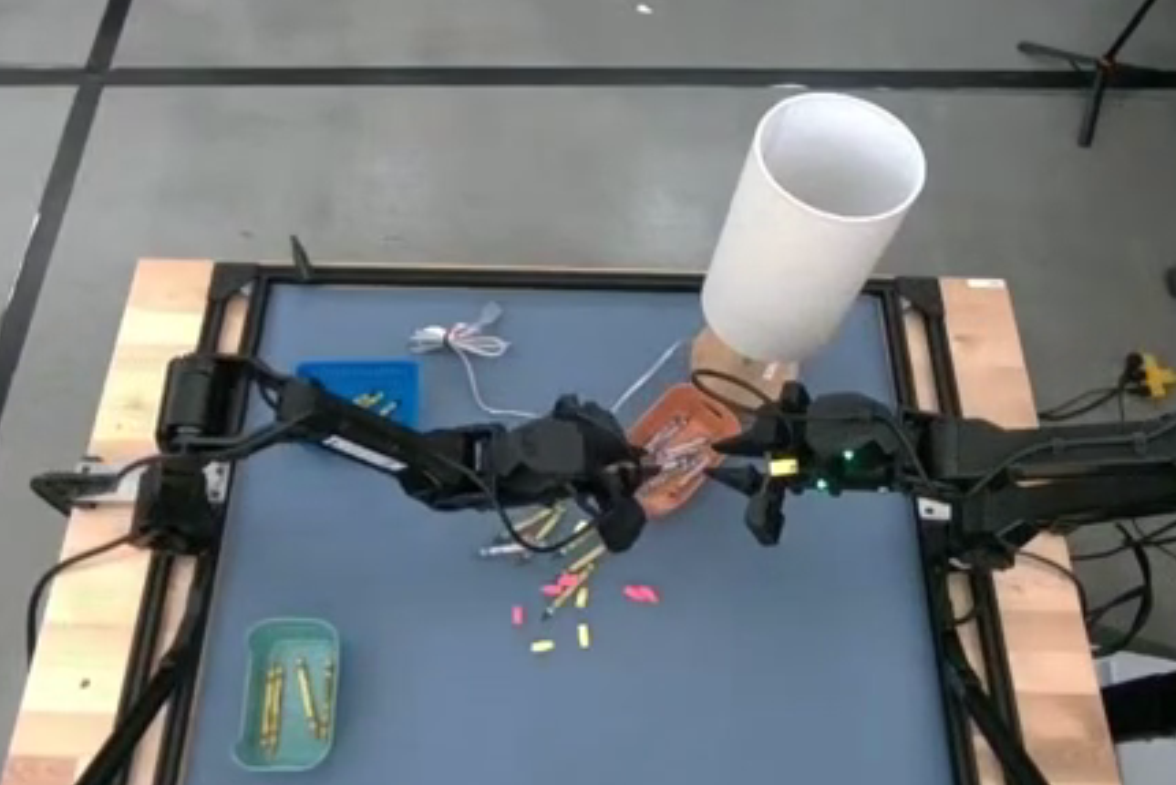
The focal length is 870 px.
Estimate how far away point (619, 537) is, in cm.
89.6
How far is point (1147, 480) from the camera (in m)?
0.799
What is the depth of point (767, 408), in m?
0.882
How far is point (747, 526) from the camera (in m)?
0.879
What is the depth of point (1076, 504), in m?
0.846
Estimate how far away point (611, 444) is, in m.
0.881
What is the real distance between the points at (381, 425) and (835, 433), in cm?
41.5
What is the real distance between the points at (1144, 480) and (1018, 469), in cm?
13.1
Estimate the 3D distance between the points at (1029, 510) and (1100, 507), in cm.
6.9
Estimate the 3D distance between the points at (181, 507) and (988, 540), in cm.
83.8
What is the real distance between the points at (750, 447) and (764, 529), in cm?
12.4
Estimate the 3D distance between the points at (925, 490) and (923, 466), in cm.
2.6
